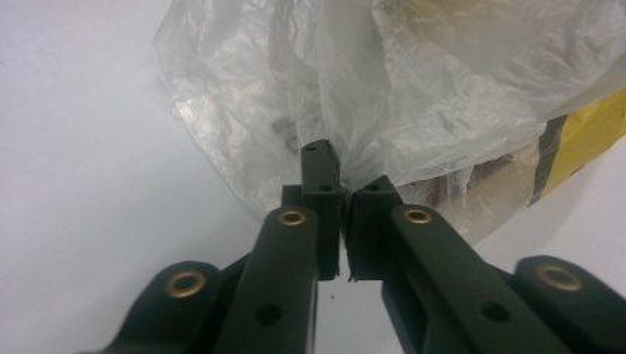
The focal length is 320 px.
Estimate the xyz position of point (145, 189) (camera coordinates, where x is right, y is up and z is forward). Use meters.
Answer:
(-0.074, -0.005, 0.140)

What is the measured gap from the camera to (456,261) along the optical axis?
0.198 feet

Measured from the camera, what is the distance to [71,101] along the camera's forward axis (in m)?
0.152

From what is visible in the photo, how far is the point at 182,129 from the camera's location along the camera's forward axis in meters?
0.157

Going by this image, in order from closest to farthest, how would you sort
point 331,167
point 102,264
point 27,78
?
point 331,167, point 102,264, point 27,78

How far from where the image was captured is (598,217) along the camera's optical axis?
0.187 metres

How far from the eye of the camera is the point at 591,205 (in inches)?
7.48

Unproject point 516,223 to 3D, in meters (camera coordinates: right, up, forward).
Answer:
(0.110, -0.025, 0.172)

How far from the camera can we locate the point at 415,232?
0.069 meters

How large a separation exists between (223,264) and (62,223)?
0.215ft

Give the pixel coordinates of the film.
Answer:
[414,89]

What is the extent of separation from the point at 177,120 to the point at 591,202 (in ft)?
0.790

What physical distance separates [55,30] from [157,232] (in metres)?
0.130

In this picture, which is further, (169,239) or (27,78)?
(27,78)

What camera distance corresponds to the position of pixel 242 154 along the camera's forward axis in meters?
0.157

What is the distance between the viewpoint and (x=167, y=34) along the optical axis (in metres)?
0.168

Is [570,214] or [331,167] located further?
[570,214]

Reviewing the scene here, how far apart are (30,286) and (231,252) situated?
7.1 cm
